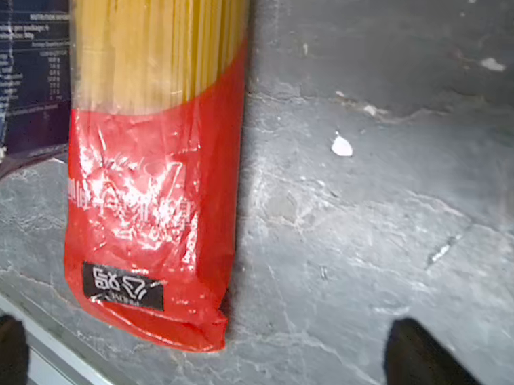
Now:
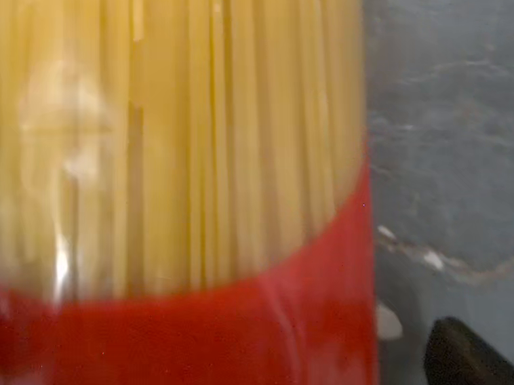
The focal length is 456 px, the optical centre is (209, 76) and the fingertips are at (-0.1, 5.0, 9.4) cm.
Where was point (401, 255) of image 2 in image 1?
[350, 107]
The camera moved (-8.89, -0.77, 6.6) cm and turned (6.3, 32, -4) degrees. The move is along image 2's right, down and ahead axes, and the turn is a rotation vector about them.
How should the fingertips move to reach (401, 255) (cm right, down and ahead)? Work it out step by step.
Match in image 1: (350, 107)
Lens distortion: small
Corrected for the turn = (350, 107) rotated by (-6.3, -32, 4) degrees = (84, 159)
Disparity in x = 84 − 401 = -317 px
Pixels from centre = 84 − 209 = -125 px
Depth = (focal length × move right − pixels from centre × move ahead) ÷ disparity = (456 × (-8.89) − (-125) × 6.6) ÷ (-317) = (-4053.84 − (-825)) ÷ (-317) = -3228.84 ÷ (-317) = 10.2 cm
Right of the camera ≈ 4.3 cm
Down from the camera ≈ 3.8 cm
Offset = (right, down, depth) − fingertips = (4.3, 3.8, 10.2) − (-0.1, 5.0, 9.4) = (4.4, -1.2, 0.8) cm
Between the fingers? maybe
